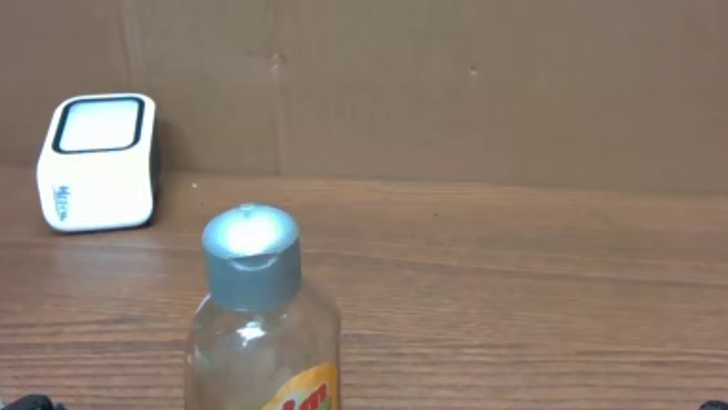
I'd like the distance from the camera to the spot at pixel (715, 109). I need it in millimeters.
around 553 mm

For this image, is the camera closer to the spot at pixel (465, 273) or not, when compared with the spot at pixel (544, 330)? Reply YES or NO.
NO

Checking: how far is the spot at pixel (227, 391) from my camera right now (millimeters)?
around 209 mm

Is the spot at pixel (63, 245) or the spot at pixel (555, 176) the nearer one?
the spot at pixel (63, 245)

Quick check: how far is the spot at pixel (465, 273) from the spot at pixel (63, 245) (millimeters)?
around 331 mm

